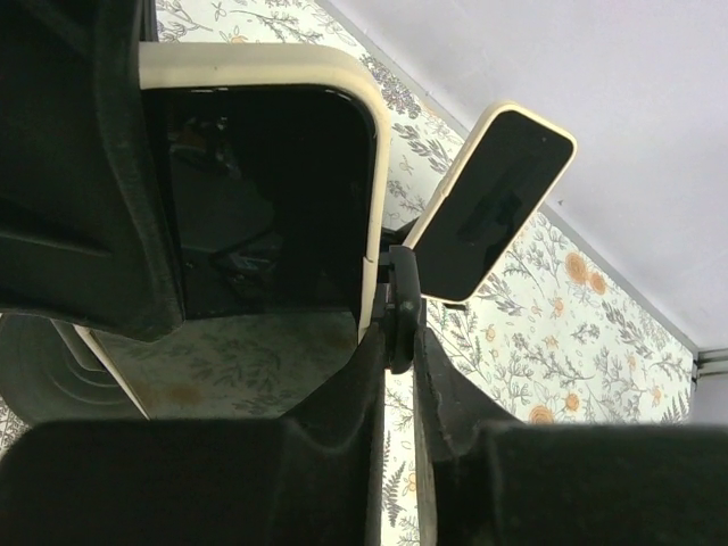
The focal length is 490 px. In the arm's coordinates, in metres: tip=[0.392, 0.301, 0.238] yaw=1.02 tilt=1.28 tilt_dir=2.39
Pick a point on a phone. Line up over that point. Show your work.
Phone: at (512, 162)
Going straight down, the gripper lands at: (219, 404)
Gap right in the image ≈ 0.128 m
Gap up in the image ≈ 0.145 m
Image right, in the arm's axes = (cos(yaw), sin(yaw)) = (cos(1.02), sin(1.02)) = (0.523, 0.852)
Image up, in the arm's axes = (-sin(yaw), cos(yaw)) = (-0.852, 0.523)
Move = gap right · image right + gap up · image up = 0.128 · (0.523, 0.852) + 0.145 · (-0.852, 0.523) = (-0.057, 0.185) m
Goal = tip + move = (0.392, 0.301) + (-0.057, 0.185) = (0.335, 0.486) m
Distance to move = √((-0.057)² + 0.185²) = 0.194 m
Lined up to begin with (within 0.02 m)? 0.194 ≥ 0.02, so no
